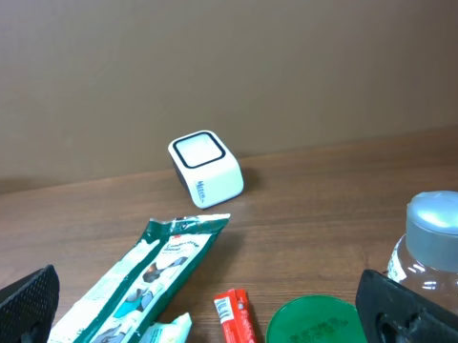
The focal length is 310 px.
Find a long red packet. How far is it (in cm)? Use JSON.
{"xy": [231, 301], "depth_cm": 30.4}
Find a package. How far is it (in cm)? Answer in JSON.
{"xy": [112, 314], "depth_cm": 30.0}
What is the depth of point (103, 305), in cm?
31.9
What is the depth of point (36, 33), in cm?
57.9
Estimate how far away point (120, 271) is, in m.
0.38
